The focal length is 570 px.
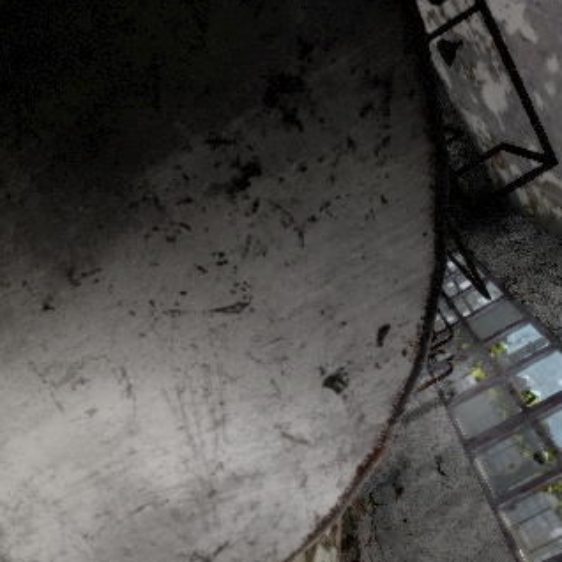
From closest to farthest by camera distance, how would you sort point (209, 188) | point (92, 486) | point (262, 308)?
1. point (209, 188)
2. point (262, 308)
3. point (92, 486)

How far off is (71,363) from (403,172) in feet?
4.01

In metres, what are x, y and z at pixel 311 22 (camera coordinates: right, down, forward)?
(0.09, -0.70, 1.55)

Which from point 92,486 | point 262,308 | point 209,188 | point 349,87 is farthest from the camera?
point 92,486

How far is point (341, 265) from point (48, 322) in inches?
37.0

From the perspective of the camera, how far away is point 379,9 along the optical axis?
153 centimetres

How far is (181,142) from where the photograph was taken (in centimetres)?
166

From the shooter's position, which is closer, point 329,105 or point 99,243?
point 329,105

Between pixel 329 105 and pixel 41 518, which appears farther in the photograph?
pixel 41 518

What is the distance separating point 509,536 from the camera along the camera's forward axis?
7.41 metres

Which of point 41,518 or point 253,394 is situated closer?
point 253,394

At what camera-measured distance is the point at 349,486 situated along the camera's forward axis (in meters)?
2.05

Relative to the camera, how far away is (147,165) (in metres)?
1.69

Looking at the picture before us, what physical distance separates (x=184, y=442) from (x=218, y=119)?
43.1 inches

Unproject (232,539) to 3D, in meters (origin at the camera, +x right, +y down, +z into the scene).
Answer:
(-0.17, 0.97, 2.14)

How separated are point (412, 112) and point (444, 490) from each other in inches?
332

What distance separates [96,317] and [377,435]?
1.03m

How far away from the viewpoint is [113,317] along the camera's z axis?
72.8 inches

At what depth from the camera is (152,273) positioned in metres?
1.80

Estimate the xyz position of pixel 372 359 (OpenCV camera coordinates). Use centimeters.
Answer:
(31, 27, 188)

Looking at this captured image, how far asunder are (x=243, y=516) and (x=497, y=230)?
1525 cm

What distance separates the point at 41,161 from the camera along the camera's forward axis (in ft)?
5.56

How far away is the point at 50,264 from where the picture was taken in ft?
5.89
